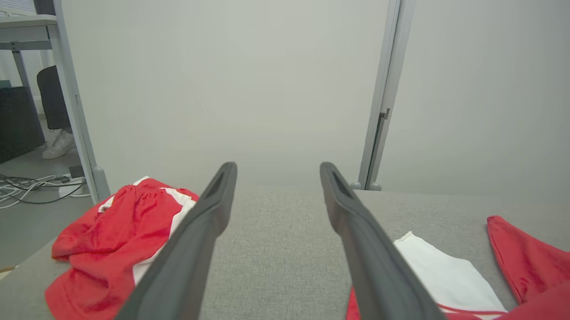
### how far point 491,24 from point 328,140
Report lengths in m.
0.558 m

### how far point 429,273 from point 425,139
Report lengths in m.
0.564 m

### how far point 96,241 from point 332,176
Report lengths in m.
0.326 m

### Point 96,241: more than 0.43 m from the lens or not?
no

